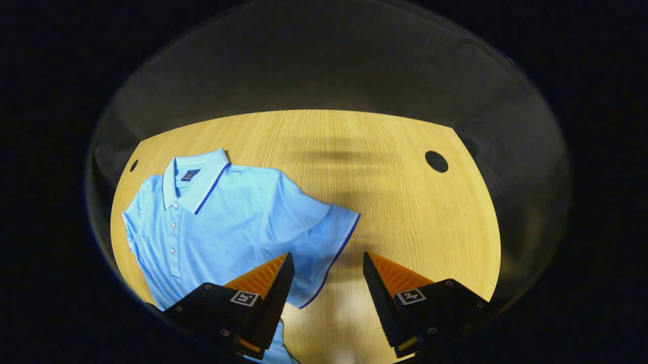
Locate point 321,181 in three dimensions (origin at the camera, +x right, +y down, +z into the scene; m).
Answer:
(-0.005, -0.006, 0.205)

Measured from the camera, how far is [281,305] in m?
0.08

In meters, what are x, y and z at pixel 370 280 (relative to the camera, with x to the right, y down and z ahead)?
(0.037, 0.086, 0.107)

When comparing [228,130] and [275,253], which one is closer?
[275,253]

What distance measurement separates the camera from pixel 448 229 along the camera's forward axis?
0.550 feet

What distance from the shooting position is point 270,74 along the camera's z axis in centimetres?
19.2

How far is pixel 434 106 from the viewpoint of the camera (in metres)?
0.24

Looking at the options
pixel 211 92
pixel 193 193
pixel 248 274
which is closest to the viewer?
pixel 248 274

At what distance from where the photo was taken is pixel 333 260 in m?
0.16

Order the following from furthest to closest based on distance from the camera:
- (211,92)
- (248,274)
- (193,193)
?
(211,92) > (193,193) > (248,274)

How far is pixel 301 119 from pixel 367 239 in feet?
0.82

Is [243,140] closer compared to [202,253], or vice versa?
[202,253]

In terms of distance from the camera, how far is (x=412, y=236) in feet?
0.55

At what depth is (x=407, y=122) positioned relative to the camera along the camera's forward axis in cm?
27.9

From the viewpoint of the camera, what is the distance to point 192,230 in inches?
6.05

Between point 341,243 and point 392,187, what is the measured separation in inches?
4.15

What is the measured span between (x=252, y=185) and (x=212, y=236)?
9.2 cm

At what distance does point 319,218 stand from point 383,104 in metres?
0.27

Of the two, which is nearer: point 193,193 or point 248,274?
point 248,274

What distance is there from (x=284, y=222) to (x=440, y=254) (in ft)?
0.66

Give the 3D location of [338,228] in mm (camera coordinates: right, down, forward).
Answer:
(15, 53, 174)

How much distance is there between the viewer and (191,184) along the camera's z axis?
189mm
